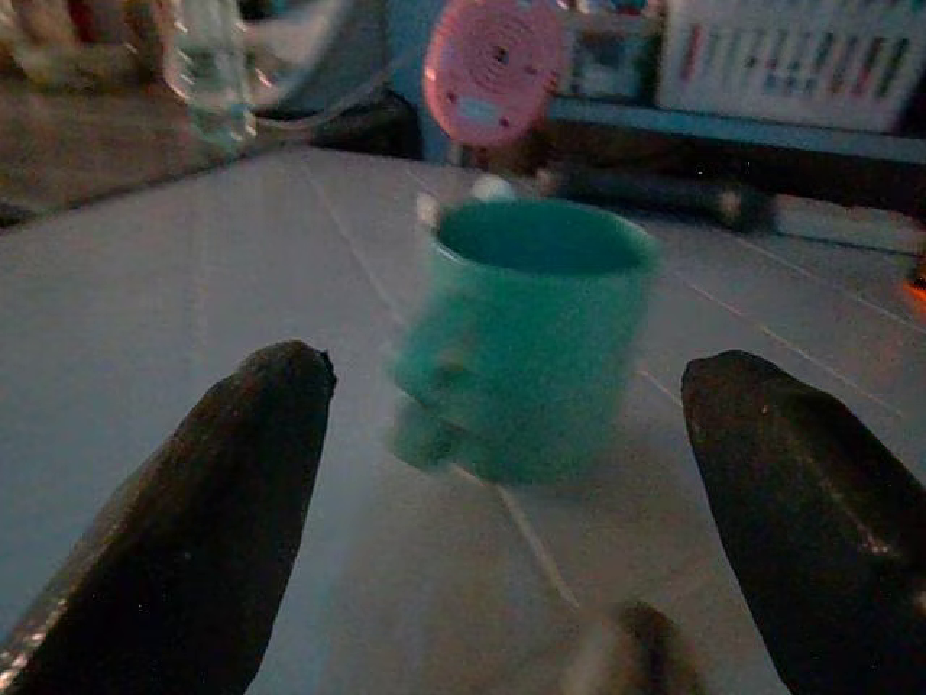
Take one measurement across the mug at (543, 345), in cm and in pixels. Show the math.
Physical size: about 6.9 cm
Edges: (420, 315), (627, 367)
Apparent size = sqrt((627 - 420)^2 + (367 - 315)^2) = 213 px
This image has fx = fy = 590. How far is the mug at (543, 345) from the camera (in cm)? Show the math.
Distance from the camera = focal length * physical size / apparent size = 590 * 6.9 / 213 = 19.1 cm
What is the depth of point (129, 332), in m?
0.29
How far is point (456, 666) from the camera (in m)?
0.15
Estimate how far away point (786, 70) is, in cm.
50.3
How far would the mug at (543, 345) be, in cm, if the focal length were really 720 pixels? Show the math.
Distance from the camera = focal length * physical size / apparent size = 720 * 6.9 / 213 = 23.3 cm
